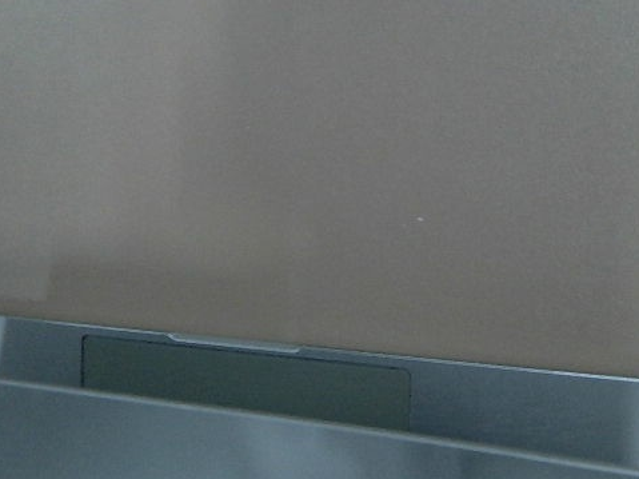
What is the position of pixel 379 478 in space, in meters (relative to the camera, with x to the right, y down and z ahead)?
(0.019, 0.074, 0.195)

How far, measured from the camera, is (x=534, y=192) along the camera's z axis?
0.679 feet

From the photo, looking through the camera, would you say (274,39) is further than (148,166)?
No

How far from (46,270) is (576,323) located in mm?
218

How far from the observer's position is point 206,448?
216 mm

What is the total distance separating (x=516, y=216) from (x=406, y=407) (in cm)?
7.7

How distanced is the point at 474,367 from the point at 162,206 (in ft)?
0.45

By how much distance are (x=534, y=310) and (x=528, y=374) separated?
0.02 m

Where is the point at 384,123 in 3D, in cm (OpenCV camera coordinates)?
(2.4, -4.2, 22.3)

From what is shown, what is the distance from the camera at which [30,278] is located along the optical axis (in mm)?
279

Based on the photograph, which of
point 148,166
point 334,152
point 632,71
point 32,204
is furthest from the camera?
point 32,204

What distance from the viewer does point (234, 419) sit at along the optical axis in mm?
211

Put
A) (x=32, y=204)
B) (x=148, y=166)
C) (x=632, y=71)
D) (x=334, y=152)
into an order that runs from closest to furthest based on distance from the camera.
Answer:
(x=632, y=71) < (x=334, y=152) < (x=148, y=166) < (x=32, y=204)

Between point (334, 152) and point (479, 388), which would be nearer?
point (479, 388)

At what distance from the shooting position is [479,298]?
21.5cm

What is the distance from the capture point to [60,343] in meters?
0.27

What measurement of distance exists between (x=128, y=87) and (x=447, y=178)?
0.14 meters

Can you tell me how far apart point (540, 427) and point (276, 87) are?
6.06 inches

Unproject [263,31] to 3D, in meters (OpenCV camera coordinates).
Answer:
(-0.022, -0.080, 0.236)

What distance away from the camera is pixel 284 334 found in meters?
0.24

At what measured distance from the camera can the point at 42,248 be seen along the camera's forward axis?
0.28 metres

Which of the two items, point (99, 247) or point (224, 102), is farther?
point (99, 247)

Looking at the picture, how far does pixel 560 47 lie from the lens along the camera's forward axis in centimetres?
20.1
